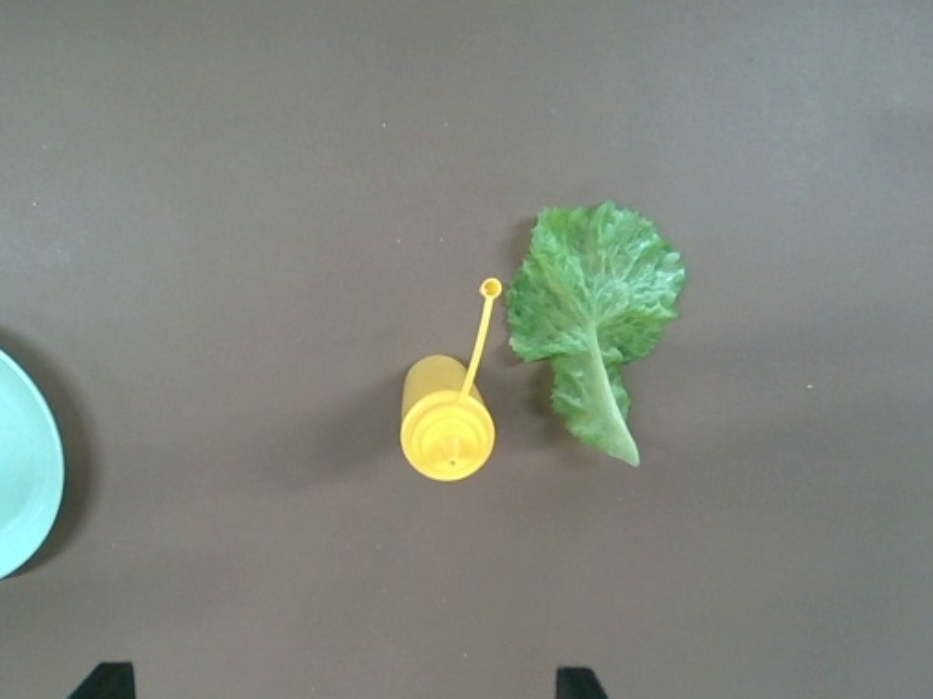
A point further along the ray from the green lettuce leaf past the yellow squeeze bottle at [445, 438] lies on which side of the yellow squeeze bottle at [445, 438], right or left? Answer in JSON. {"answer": "left"}
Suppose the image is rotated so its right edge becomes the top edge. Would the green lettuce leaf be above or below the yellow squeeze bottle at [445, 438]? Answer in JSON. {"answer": "above"}
